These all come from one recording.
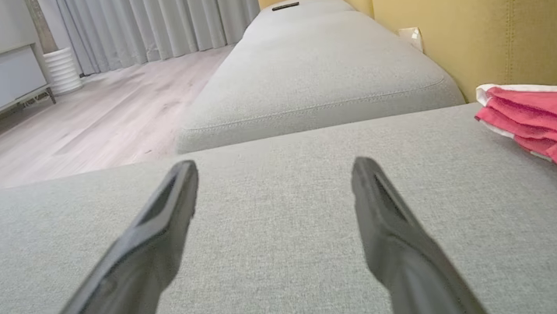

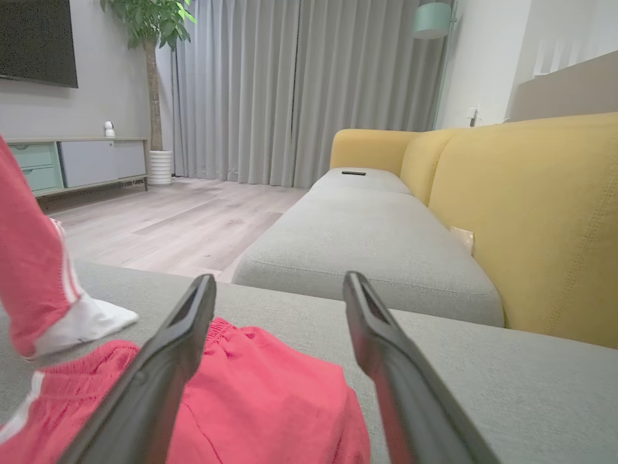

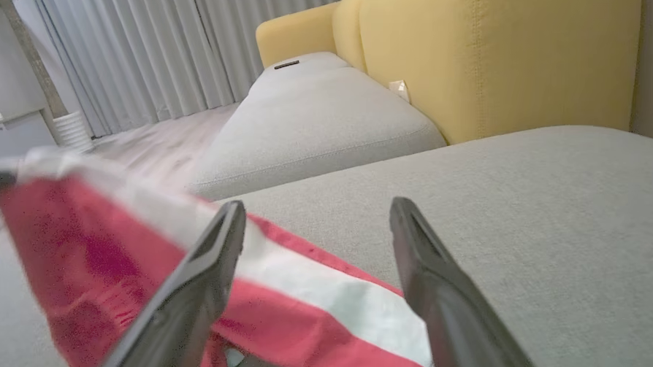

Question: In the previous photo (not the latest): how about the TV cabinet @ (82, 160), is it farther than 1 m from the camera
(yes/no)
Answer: yes

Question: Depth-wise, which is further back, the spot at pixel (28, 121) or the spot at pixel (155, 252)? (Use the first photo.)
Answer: spot at pixel (28, 121)

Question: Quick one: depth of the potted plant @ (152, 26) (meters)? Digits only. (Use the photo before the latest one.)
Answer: 3.00

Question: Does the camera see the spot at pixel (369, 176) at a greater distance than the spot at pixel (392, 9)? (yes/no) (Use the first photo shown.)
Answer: no

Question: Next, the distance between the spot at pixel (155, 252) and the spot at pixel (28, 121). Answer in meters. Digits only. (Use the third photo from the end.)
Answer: 3.11

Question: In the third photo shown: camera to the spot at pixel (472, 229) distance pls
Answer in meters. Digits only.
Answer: 0.31

